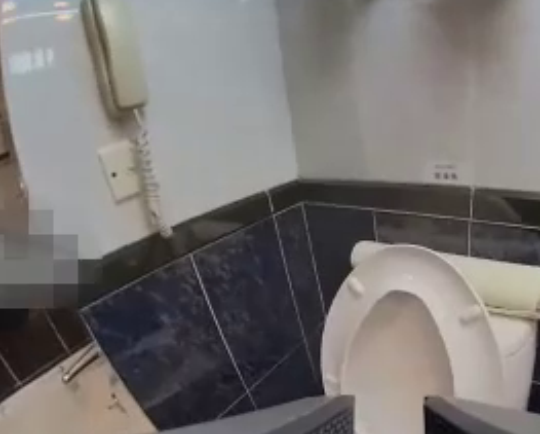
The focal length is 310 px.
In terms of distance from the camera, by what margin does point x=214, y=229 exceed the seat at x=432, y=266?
28.2 cm.
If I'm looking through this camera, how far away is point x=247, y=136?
73.1 cm.
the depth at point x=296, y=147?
81.6 cm.
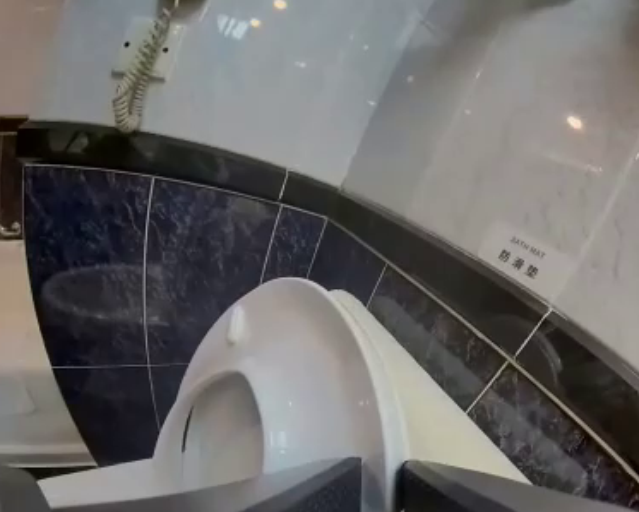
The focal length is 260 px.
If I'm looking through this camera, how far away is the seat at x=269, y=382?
14.3 cm.
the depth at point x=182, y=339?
55.6 cm.
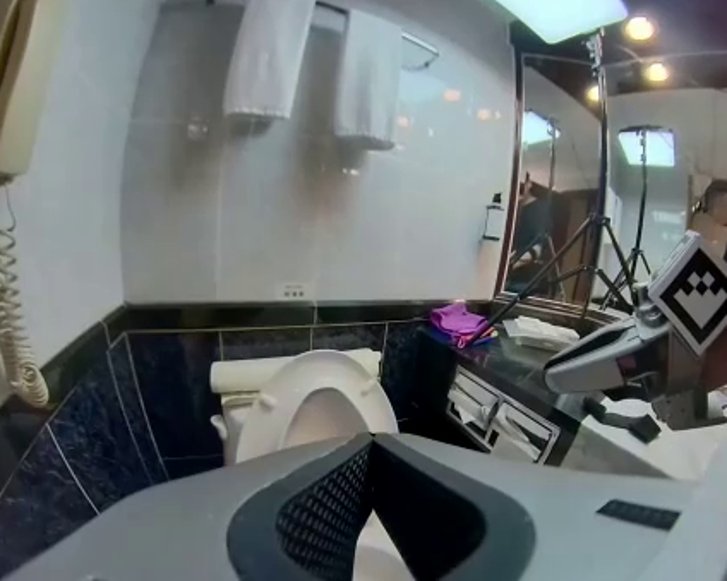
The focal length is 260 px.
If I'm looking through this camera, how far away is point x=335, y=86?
51.3 cm.
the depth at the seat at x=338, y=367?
51.8 cm.
